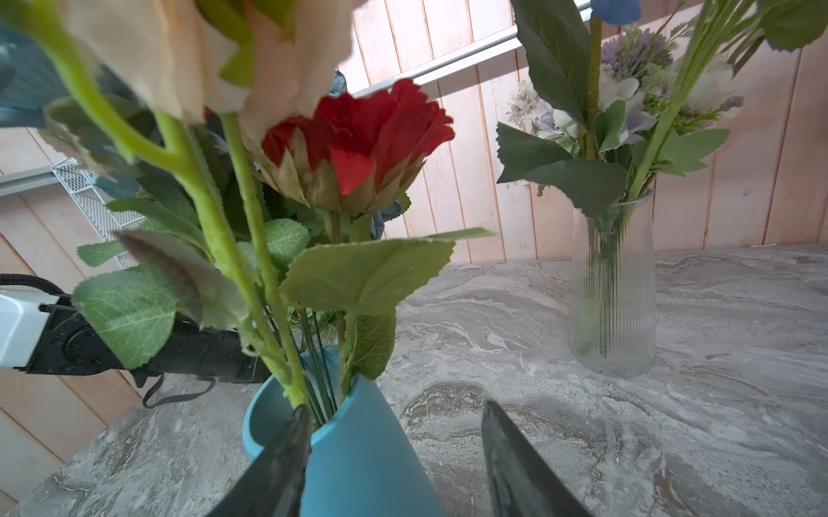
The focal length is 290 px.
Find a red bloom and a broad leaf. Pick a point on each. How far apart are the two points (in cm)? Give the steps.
Red bloom: at (389, 128), depth ≈ 8.8 cm
Broad leaf: at (355, 277), depth ≈ 10.0 cm
Difference across the image ≈ 4.5 cm
Depth difference = 10.0 - 8.8 = 1.2 cm
Distance = sqrt(difference across the image^2 + depth difference^2) = sqrt(4.5^2 + 1.2^2) = 4.7 cm
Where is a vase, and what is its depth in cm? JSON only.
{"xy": [613, 268], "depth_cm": 30.4}
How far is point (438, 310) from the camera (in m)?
0.54
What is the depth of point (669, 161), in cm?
22.3
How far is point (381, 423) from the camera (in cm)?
16.5
